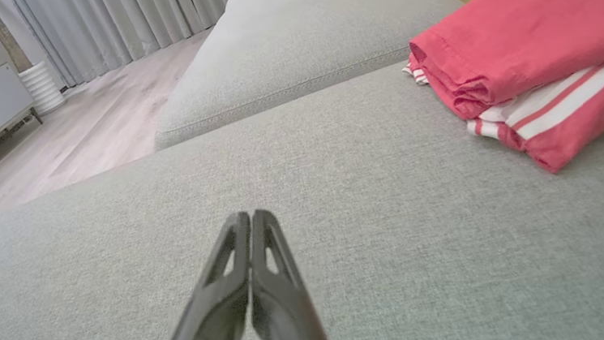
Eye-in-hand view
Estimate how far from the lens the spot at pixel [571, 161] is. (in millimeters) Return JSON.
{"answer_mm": 221}

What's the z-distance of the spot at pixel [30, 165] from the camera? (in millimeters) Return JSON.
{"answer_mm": 1951}

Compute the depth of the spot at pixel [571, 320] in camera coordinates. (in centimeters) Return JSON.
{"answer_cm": 15.7}

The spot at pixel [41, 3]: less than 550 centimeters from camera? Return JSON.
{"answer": true}

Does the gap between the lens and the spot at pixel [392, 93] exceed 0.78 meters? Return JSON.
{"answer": false}

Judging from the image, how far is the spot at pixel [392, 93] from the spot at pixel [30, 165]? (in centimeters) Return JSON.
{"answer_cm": 220.5}

